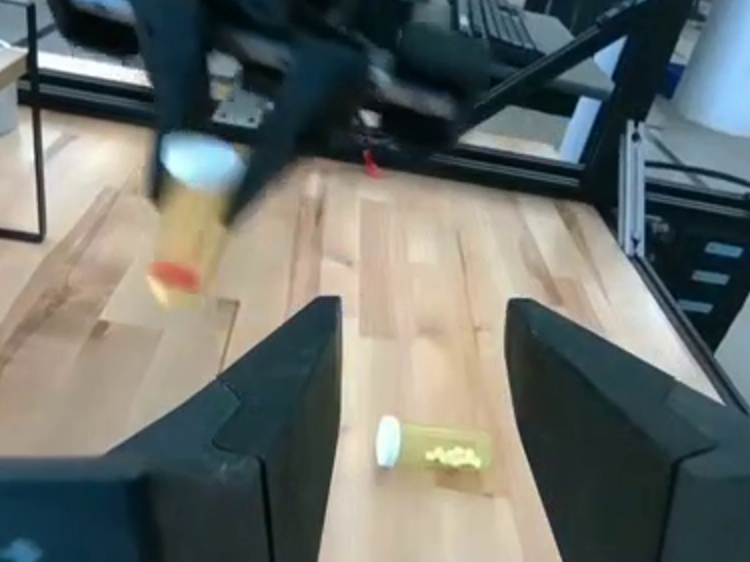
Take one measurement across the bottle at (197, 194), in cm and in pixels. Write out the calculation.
True size: about 6.5 cm
Edge pixels: (186, 303), (204, 136)
Size in the image = sqrt((204 - 186)^2 + (303 - 136)^2) = 168 px
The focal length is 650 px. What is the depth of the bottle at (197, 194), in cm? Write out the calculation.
Depth = focal length * true size / size in the image = 650 * 6.5 / 168 = 25.1 cm
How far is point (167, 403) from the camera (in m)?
0.37
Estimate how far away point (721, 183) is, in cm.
82.1
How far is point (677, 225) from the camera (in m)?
0.75
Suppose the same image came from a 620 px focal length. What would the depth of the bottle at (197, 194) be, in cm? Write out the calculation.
Depth = focal length * true size / size in the image = 620 * 6.5 / 168 = 24.0 cm
